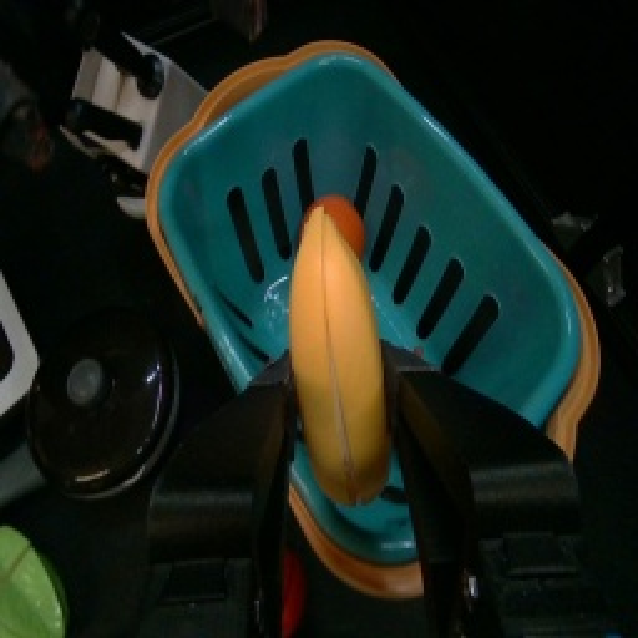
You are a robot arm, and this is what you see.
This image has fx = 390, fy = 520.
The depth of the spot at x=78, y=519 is 327 mm.
